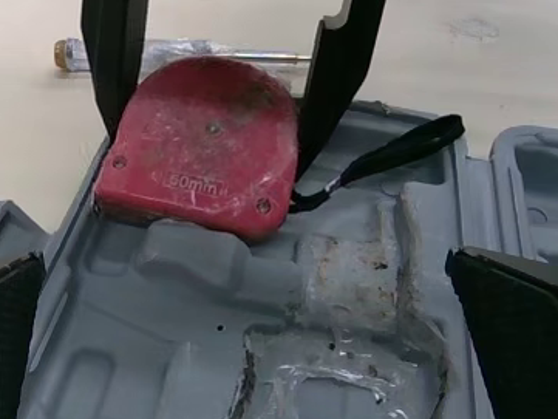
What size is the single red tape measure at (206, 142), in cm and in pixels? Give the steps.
True size ≈ 5.6 cm
Endpoints: (118, 126), (297, 159)
Size in pixels = √((297 - 118)² + (159 - 126)²) = 182 px
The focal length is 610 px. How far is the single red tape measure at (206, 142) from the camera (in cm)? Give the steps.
Depth = focal length × true size / size in pixels = 610 × 5.6 / 182 = 18.8 cm
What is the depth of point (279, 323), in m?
0.17
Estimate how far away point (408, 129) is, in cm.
20.9
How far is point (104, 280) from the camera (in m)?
0.18
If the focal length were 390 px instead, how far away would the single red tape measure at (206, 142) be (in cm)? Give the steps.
Depth = focal length × true size / size in pixels = 390 × 5.6 / 182 = 12.0 cm
